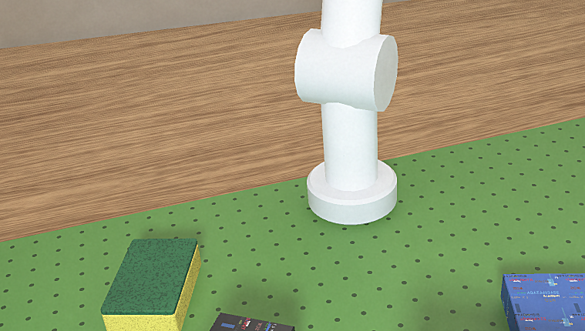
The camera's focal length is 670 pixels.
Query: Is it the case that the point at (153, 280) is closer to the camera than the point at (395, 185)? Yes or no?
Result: yes
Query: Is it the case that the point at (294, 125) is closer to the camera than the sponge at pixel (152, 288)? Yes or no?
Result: no
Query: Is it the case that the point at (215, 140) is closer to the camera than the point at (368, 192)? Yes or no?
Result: no
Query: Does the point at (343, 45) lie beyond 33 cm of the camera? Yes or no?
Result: yes
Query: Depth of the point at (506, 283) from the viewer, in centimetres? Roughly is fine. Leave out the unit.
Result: 63
